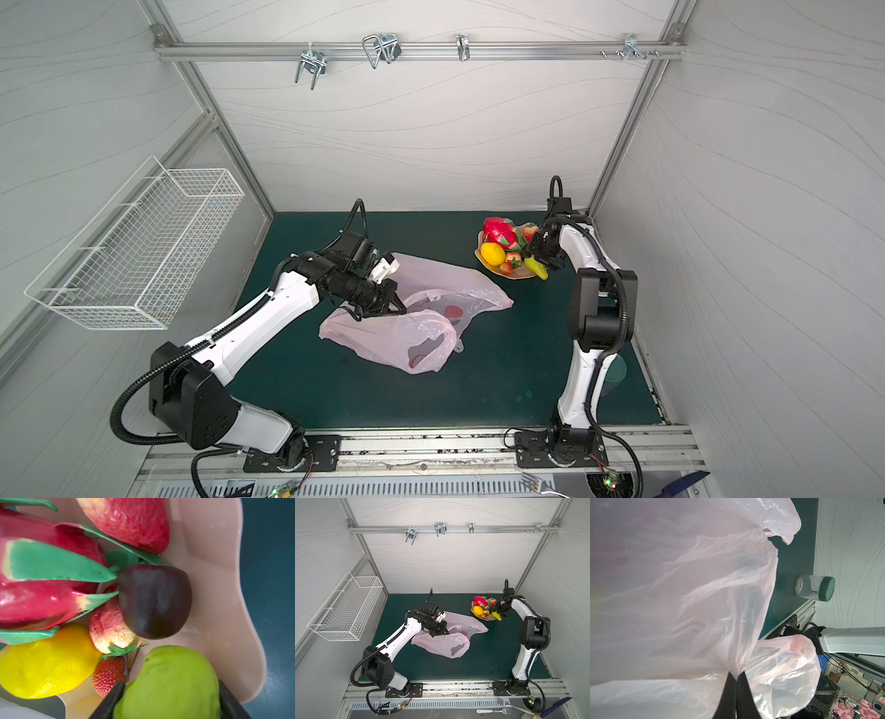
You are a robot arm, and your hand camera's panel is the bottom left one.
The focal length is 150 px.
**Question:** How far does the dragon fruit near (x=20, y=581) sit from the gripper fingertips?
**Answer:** 104 millimeters

